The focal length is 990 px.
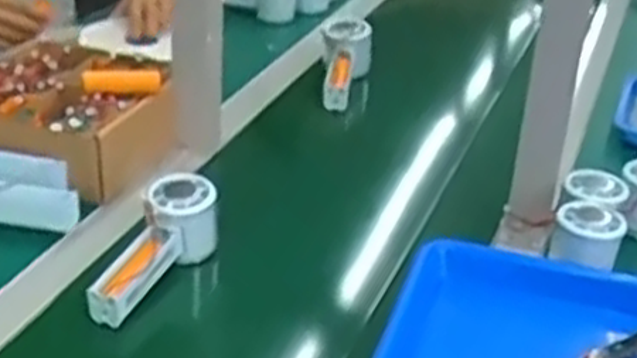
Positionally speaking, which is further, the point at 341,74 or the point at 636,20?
the point at 636,20

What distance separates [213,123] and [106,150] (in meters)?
0.138

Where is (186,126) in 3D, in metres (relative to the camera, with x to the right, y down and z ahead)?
(-0.132, -0.052, 0.989)

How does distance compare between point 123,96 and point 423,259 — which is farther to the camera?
point 123,96

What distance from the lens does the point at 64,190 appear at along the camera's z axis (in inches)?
33.51

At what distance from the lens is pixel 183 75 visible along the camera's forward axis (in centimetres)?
95.6

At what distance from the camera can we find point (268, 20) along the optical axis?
1351 mm

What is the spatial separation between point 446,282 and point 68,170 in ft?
1.140

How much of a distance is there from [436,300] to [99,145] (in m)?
0.326

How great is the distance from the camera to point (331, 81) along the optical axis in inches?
44.61

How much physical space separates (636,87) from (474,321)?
0.513 metres

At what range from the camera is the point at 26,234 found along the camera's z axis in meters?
0.869

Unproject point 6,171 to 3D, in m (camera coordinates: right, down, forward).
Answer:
(-0.275, -0.006, 0.874)

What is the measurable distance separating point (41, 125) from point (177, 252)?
0.619 ft

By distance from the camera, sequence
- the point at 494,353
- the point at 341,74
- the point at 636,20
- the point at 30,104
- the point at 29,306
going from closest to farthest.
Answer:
1. the point at 29,306
2. the point at 494,353
3. the point at 30,104
4. the point at 341,74
5. the point at 636,20

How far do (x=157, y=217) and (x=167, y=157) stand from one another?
0.197 m

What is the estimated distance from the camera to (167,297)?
837mm

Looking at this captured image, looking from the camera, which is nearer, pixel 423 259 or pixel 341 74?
pixel 423 259

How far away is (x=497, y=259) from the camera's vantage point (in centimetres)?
81.5

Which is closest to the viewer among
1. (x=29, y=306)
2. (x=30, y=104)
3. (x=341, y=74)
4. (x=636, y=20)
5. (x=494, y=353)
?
(x=29, y=306)

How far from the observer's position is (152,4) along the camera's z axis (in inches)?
47.95

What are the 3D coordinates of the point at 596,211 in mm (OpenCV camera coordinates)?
(235, 28, 836)

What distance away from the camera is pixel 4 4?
1136mm
